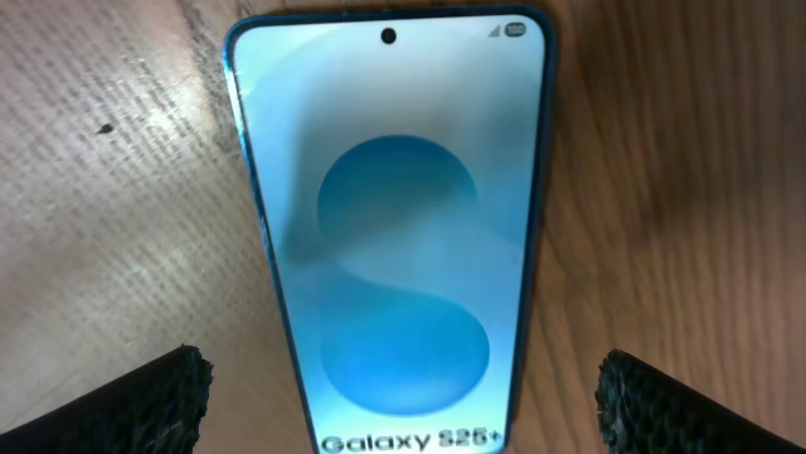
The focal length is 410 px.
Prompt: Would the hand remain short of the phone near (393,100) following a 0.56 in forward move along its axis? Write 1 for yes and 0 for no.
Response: 1

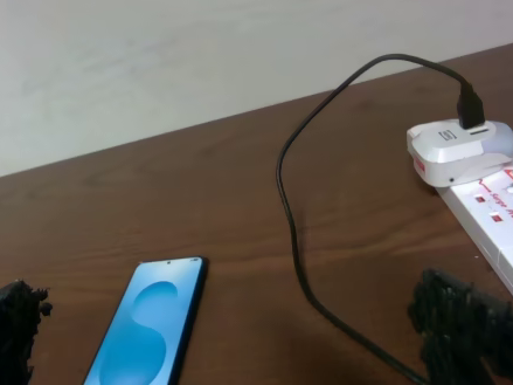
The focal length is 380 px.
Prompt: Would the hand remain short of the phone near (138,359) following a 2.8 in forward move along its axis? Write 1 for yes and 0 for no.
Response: 1

